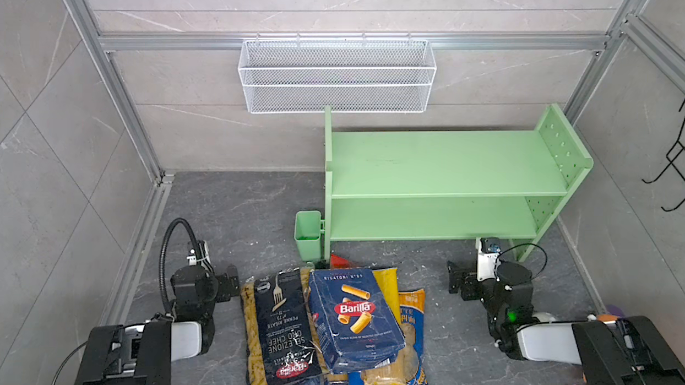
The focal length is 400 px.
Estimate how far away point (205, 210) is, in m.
1.134
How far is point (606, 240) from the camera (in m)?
0.991
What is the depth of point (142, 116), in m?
1.117
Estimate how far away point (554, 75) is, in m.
1.019
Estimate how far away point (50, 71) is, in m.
0.805
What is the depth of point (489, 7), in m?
0.891
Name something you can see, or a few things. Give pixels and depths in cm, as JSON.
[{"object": "white wire mesh basket", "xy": [404, 83], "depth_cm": 89.6}]
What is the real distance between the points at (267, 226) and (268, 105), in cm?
32.8
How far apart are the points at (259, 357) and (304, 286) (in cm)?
17.2
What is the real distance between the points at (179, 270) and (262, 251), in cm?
30.8
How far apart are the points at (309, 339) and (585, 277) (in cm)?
76.1
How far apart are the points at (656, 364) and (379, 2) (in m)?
0.800
